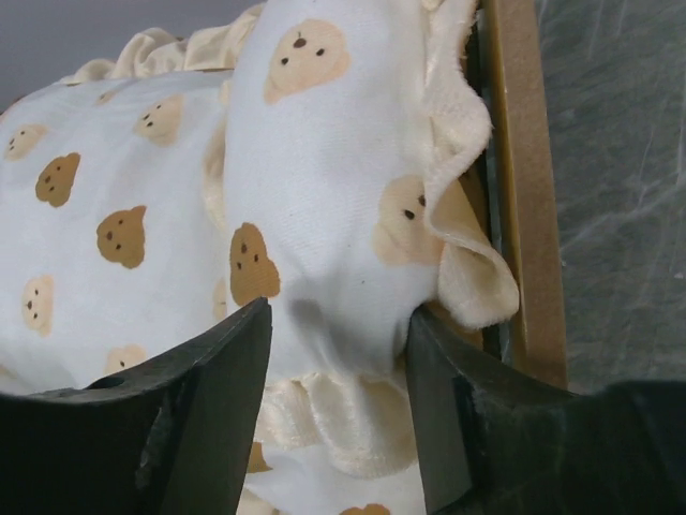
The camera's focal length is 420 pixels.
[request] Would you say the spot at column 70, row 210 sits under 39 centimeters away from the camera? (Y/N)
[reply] Y
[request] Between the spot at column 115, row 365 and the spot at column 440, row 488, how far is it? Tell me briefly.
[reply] Straight line: 22.2 centimeters.
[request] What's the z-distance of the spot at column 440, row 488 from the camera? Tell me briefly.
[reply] 9.0 centimeters.
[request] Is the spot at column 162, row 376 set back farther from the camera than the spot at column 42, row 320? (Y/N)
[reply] N
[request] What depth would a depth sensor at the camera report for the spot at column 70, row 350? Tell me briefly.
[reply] Depth: 25.8 centimeters.
